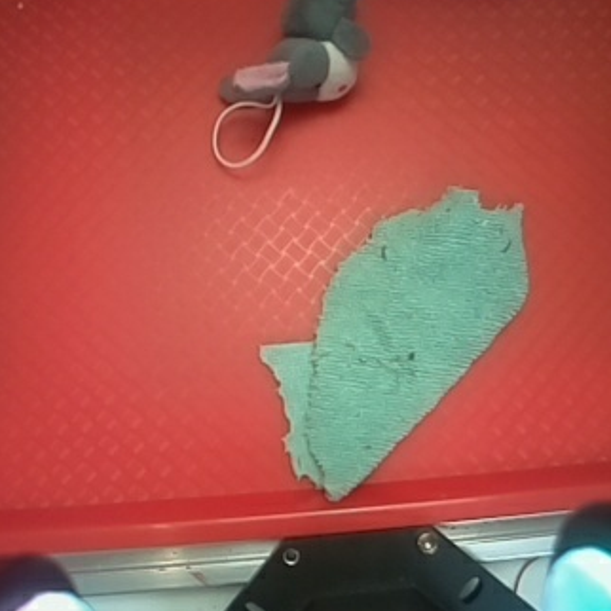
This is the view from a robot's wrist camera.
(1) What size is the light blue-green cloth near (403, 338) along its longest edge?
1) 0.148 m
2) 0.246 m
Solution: 1) 0.148 m
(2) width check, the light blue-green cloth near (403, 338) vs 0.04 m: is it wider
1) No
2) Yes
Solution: 2) Yes
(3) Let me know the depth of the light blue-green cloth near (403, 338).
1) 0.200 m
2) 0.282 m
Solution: 2) 0.282 m
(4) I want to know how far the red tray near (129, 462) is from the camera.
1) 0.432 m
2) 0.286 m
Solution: 2) 0.286 m
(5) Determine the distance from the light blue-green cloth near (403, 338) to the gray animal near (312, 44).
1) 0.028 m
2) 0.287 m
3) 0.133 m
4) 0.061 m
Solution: 3) 0.133 m
